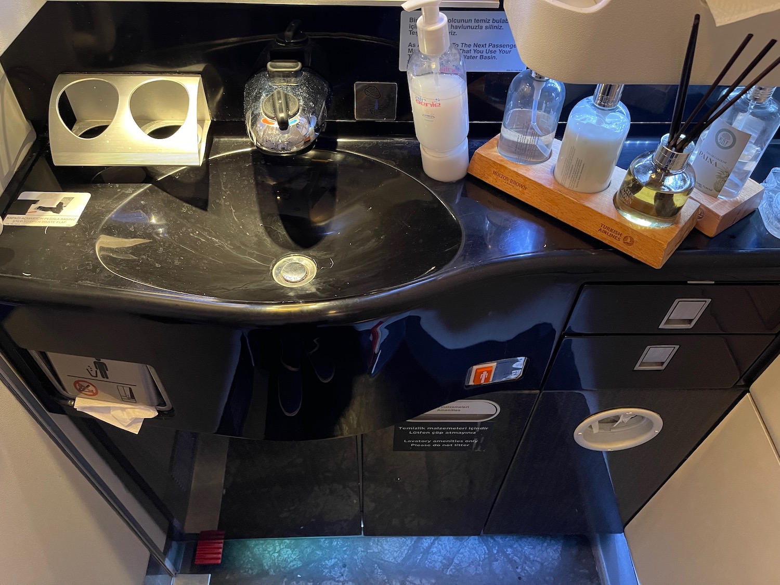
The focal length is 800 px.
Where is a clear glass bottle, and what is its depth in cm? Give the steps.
Pixel: (593, 140)
Endpoints: (575, 190), (614, 84)
Size in pixels = √((614 - 575)² + (190 - 84)²) = 113 px
True size ≈ 10.9 cm
Distance from the camera = focal length · true size / size in pixels = 800 · 10.9 / 113 = 77.2 cm
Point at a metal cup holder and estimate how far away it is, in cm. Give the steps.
Pixel: (128, 120)
Endpoints: (50, 120), (210, 118)
Size in pixels = √((210 - 50)² + (120 - 118)²) = 160 px
True size ≈ 17.6 cm
Distance from the camera = focal length · true size / size in pixels = 800 · 17.6 / 160 = 88.0 cm
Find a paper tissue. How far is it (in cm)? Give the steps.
Pixel: (116, 413)
Endpoints: (74, 405), (155, 416)
Size in pixels = √((155 - 74)² + (416 - 405)²) = 82 px
True size ≈ 8.9 cm
Distance from the camera = focal length · true size / size in pixels = 800 · 8.9 / 82 = 86.8 cm
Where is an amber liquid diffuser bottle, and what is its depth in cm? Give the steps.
Pixel: (657, 186)
Endpoints: (632, 221), (691, 143)
Size in pixels = √((691 - 632)² + (221 - 143)²) = 98 px
True size ≈ 9.2 cm
Distance from the camera = focal length · true size / size in pixels = 800 · 9.2 / 98 = 75.1 cm
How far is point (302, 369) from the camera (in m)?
0.787
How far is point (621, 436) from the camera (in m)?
1.033
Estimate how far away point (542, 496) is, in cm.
113.5
